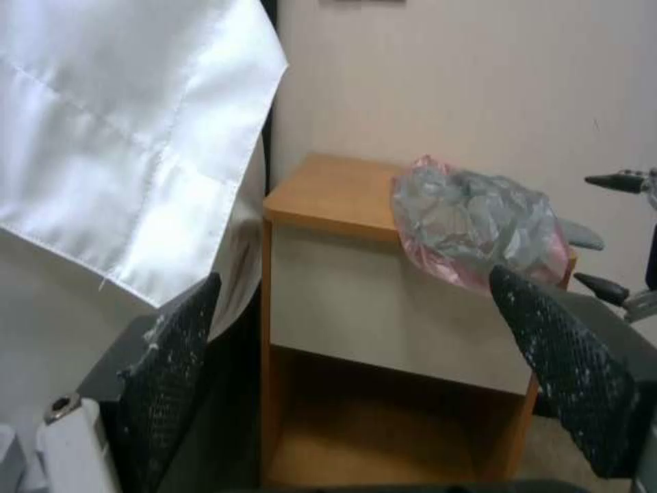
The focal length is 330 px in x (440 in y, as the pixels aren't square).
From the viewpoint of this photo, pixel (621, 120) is 65.2 centimetres away.
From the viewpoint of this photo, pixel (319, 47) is 68.1 centimetres away.
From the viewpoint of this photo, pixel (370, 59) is 67.6 centimetres away.
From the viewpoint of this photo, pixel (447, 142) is 70.2 centimetres away.
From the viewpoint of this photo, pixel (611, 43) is 61.9 centimetres away.
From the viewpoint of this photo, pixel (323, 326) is 49.5 centimetres away.
